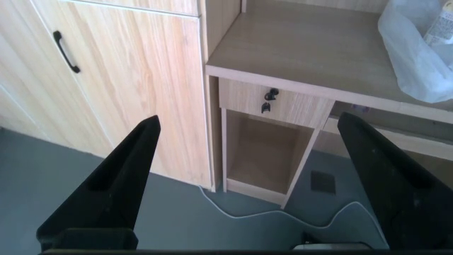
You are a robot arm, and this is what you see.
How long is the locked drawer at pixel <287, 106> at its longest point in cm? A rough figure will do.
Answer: Somewhere around 29 cm.
